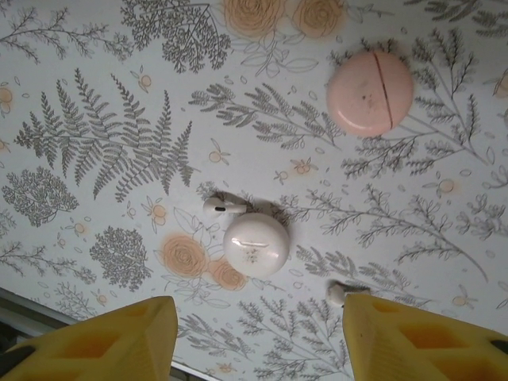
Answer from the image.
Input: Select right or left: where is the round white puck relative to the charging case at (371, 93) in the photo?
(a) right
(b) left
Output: b
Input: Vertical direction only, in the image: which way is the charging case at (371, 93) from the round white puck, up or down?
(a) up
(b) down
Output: a
